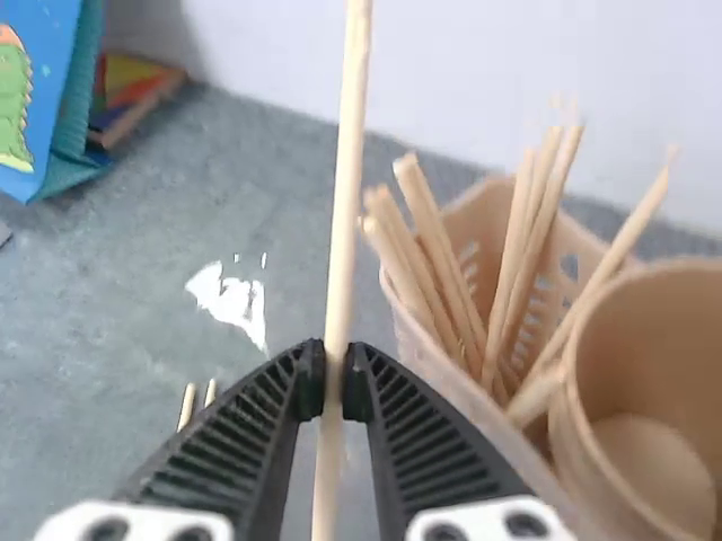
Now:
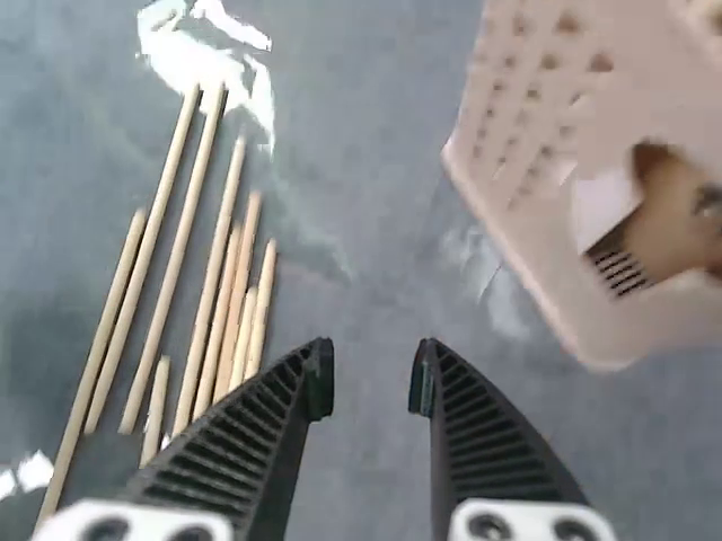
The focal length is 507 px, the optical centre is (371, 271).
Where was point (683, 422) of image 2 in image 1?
out of view
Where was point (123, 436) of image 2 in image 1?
out of view
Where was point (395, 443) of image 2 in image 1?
out of view
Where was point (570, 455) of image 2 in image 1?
out of view
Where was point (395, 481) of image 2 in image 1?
out of view
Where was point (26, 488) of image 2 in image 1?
out of view
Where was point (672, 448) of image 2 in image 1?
out of view
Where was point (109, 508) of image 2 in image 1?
on the gripper
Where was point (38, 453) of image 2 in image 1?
out of view
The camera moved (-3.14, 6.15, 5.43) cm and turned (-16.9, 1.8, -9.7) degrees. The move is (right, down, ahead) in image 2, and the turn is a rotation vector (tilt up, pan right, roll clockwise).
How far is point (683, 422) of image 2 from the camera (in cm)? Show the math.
Match in image 1: out of view, so can't triangulate
Depth ≈ 23.4 cm
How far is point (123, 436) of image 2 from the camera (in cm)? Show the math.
Match in image 1: out of view, so can't triangulate
Depth ≈ 23.3 cm
